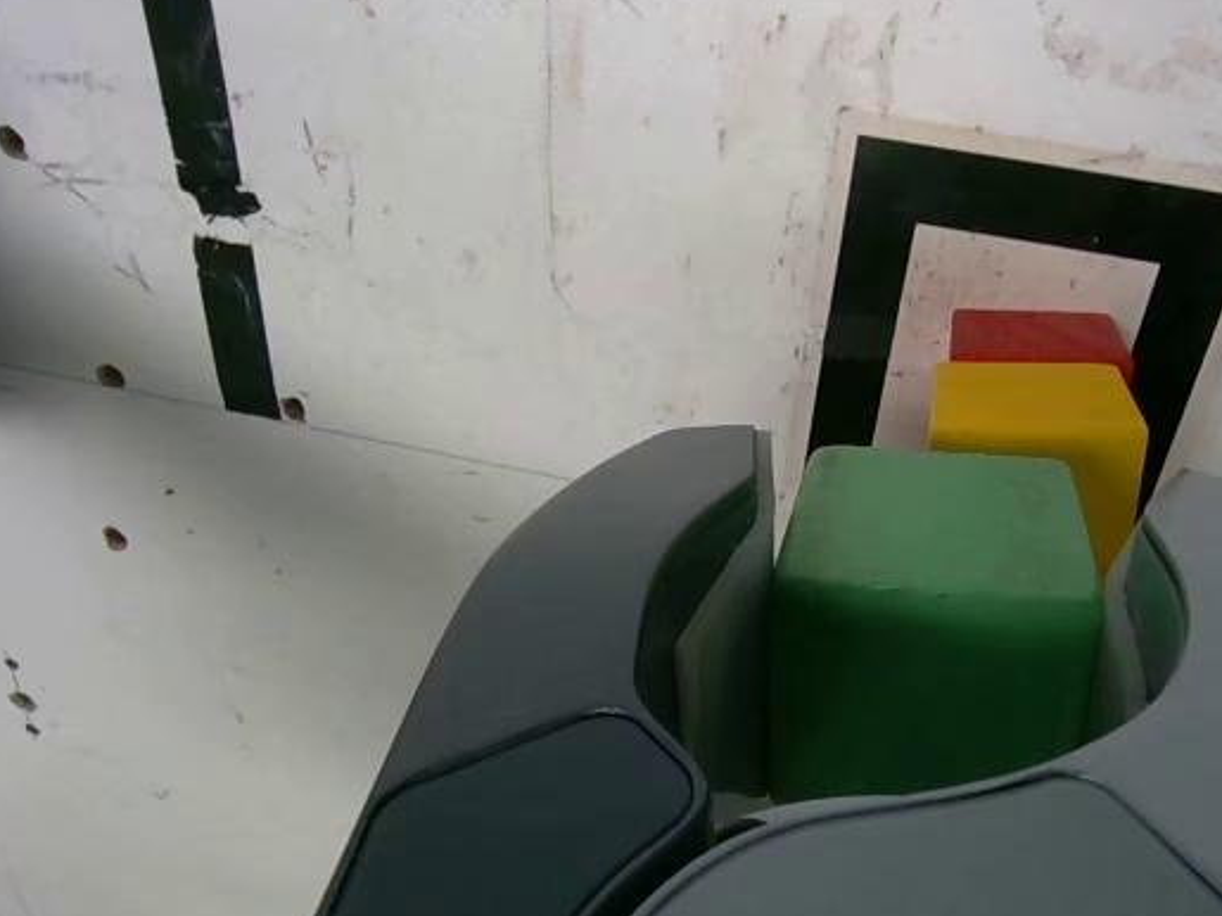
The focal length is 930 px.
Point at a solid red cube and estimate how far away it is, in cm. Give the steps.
Position in the image: (1038, 338)
Opposite edges: (953, 325), (1131, 352)
Apparent span = √((1131 - 953)² + (352 - 325)²) = 180 px
True span ≈ 4.2 cm
Depth = focal length × true span / apparent span = 930 × 4.2 / 180 = 21.7 cm
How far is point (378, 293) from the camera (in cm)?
27.2
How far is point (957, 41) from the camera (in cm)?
21.2
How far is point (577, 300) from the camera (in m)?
0.262
